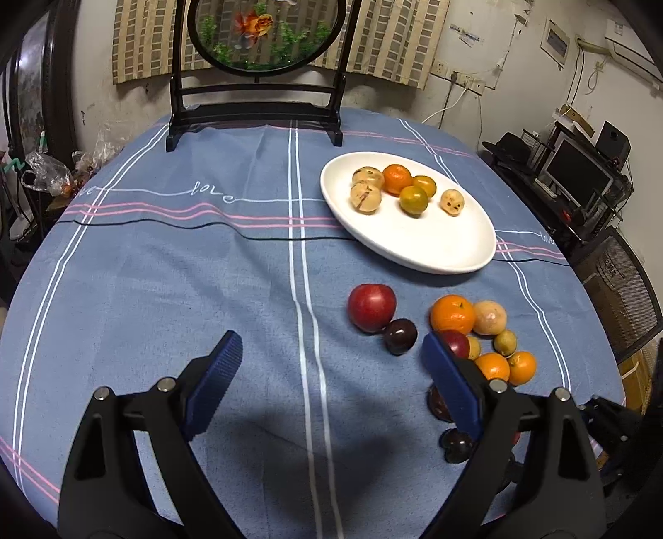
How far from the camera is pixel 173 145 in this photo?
375mm

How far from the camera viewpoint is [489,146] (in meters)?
1.063

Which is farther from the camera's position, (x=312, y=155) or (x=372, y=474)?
(x=312, y=155)

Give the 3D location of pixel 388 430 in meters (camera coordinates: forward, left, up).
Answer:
(0.157, -0.043, -0.125)

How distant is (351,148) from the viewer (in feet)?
1.539

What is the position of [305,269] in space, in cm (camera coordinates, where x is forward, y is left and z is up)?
(25.3, 2.6, -0.6)

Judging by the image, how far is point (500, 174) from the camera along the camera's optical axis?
104.3 cm

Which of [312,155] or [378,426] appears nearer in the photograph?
[378,426]

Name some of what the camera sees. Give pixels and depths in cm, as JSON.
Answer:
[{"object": "tangerine", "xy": [452, 314], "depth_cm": 20.6}, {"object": "dark plum", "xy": [400, 336], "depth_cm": 19.0}, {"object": "tan fruit", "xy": [489, 318], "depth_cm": 21.0}]

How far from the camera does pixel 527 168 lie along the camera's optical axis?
0.970 m

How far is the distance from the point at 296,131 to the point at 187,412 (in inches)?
21.30

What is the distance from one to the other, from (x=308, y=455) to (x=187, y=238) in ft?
0.750

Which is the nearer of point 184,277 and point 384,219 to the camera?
point 184,277

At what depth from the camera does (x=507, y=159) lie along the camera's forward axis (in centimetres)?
97.9

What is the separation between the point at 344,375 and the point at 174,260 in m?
0.191

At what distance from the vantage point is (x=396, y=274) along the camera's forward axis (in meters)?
0.266

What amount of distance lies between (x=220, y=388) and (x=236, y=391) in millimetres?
92

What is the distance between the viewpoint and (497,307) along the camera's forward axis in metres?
0.215
